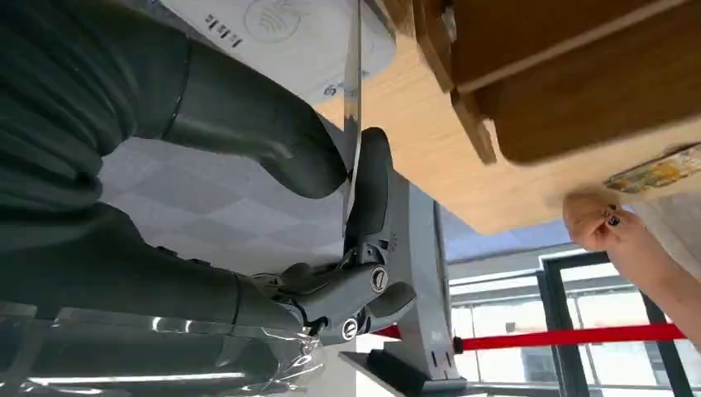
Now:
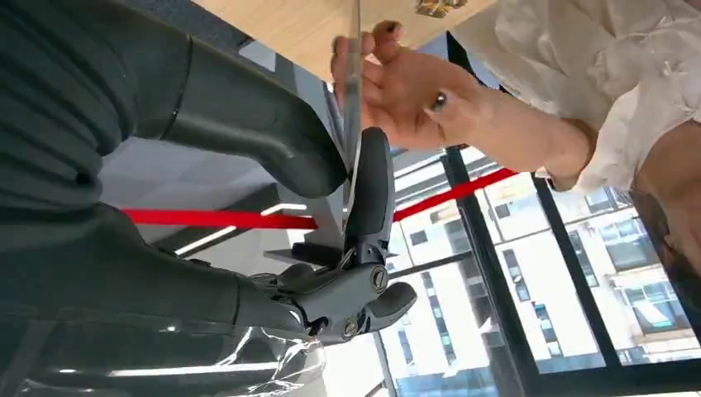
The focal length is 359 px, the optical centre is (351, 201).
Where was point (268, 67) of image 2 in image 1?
hidden
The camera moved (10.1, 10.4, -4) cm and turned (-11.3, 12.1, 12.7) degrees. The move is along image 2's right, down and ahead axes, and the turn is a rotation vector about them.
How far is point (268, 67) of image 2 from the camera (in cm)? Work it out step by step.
Same point in image 1: hidden, so can't triangulate
Depth ≈ 161.2 cm
